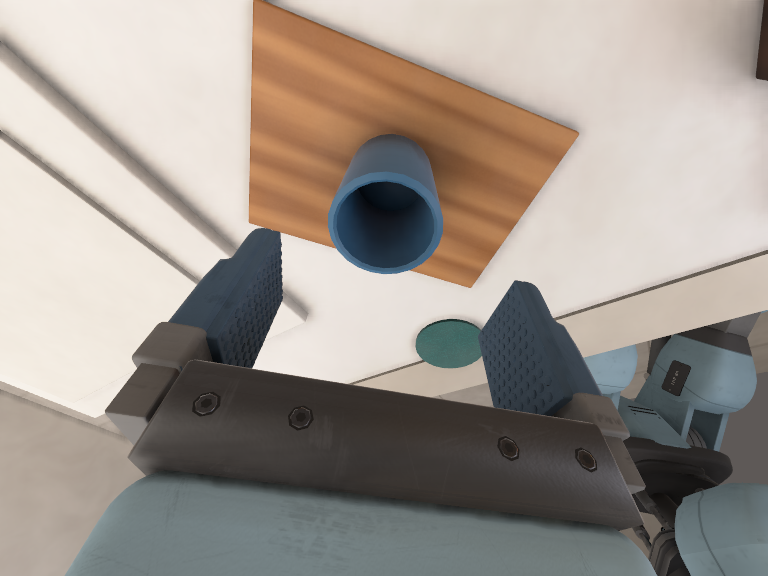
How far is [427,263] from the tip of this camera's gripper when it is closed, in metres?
0.21

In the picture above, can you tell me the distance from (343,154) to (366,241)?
0.271 ft

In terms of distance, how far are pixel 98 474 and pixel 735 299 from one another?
4.00 m

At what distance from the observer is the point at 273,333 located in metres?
0.42

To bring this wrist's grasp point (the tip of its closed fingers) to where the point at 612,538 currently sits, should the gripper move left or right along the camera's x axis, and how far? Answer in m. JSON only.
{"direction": "right", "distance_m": 0.038}

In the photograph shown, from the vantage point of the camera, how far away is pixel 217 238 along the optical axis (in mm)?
330

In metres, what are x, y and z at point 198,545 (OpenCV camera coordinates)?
(-0.026, 0.036, 0.042)

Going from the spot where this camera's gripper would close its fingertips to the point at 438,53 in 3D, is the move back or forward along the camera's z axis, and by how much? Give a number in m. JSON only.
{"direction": "forward", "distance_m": 0.089}

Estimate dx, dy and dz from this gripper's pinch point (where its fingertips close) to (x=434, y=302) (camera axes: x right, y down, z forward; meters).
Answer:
(0.062, 0.018, 0.256)

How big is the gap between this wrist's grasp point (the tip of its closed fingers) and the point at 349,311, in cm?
28.2

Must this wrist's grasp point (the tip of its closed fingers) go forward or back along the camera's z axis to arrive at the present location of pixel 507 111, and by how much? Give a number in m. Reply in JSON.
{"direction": "forward", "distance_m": 0.104}

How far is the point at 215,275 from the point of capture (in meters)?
0.09

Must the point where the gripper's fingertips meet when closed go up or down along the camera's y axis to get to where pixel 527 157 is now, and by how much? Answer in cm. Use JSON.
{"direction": "up", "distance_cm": 11.3}

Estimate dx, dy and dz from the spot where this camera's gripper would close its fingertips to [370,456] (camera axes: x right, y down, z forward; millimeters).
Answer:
(-6, 31, -75)

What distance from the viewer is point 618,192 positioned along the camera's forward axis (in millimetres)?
280

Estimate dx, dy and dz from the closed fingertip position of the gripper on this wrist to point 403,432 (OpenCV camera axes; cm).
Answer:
(0.1, 2.8, -7.1)

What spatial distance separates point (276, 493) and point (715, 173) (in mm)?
400

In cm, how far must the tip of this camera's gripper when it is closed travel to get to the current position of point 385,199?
18.0

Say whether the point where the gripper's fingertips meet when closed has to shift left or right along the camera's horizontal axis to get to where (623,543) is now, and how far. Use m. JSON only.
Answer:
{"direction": "right", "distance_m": 0.040}

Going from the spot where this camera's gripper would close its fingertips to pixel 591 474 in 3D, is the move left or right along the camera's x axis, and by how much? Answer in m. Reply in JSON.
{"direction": "right", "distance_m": 0.040}
